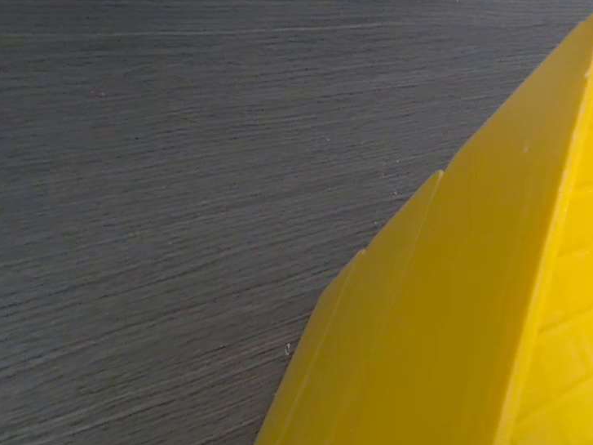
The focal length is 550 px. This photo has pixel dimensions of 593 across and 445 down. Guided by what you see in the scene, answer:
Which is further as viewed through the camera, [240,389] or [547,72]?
[240,389]

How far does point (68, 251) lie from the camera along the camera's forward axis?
0.967ft

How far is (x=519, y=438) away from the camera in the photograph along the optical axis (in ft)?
0.241

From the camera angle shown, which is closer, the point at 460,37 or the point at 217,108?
the point at 217,108

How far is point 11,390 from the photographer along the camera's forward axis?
26.9 centimetres

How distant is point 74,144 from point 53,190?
0.078 ft

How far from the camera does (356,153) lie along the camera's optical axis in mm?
350

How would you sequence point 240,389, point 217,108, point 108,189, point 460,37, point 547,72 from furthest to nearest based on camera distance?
point 460,37 → point 217,108 → point 108,189 → point 240,389 → point 547,72

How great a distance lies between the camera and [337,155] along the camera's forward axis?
346 millimetres

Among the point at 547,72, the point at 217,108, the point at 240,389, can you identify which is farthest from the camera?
the point at 217,108

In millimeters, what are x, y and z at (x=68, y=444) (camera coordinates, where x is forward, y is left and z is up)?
(264, 91, -89)

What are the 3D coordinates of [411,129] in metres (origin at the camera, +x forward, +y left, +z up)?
(0.366, -0.076, 0.058)

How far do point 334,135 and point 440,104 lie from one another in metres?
0.083

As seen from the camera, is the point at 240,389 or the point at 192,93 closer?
the point at 240,389

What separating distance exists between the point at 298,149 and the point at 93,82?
9.9 cm

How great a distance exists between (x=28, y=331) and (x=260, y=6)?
0.208 meters

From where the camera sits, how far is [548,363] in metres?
0.081

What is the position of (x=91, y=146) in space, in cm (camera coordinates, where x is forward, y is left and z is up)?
(31.6, 9.0, 3.1)

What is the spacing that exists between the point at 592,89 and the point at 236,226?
23.3 cm

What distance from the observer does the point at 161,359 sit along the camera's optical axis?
283 millimetres

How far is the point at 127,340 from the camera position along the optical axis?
284 mm

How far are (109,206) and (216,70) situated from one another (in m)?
0.093

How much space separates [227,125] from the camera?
33.6 centimetres
